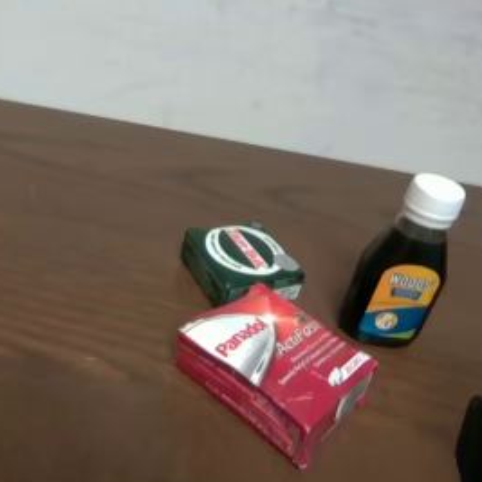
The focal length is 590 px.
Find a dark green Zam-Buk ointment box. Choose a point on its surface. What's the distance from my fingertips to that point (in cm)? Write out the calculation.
Where the fingertips would meet: at (162, 429), depth ≈ 9.5 cm
Dark green Zam-Buk ointment box: at (237, 259), depth ≈ 38.8 cm
Forward = object depth - fingertip depth = 38.8 - 9.5 = 29.3 cm
Right of the fingertips ≈ 4.7 cm
Down from the fingertips ≈ -0.9 cm
Total distance = √(forward² + right² + down²) = √(29.3² + 4.7² + (-0.9)²) = 29.7 cm
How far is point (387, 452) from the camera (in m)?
0.30
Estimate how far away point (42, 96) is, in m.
0.62
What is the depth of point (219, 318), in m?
0.33
